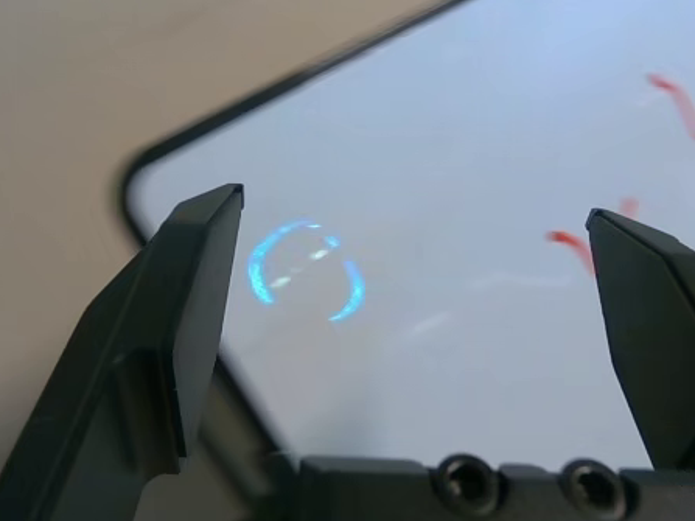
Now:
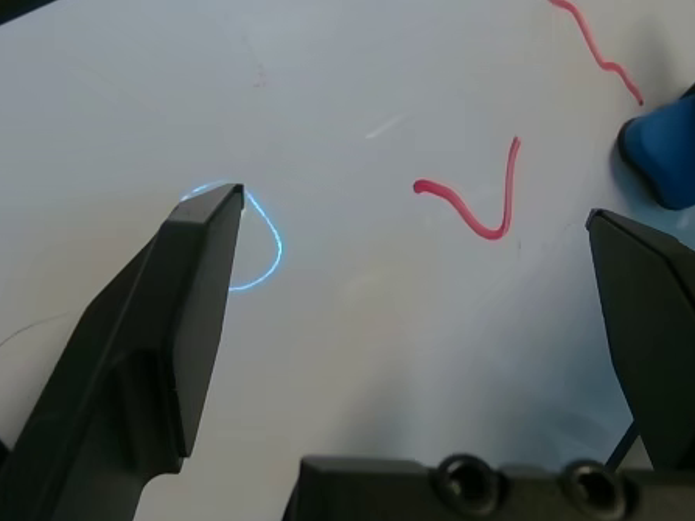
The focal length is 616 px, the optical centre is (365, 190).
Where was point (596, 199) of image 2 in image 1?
hidden
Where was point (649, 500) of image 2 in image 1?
on the gripper
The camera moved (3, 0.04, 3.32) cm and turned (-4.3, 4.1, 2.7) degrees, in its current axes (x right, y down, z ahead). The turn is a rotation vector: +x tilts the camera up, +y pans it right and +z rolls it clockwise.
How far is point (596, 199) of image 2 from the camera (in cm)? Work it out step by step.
Same point in image 1: hidden, so can't triangulate
Depth ≈ 23.0 cm
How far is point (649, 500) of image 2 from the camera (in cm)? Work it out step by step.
Same point in image 1: it moves with the camera, so can't triangulate
Depth ≈ 5.9 cm
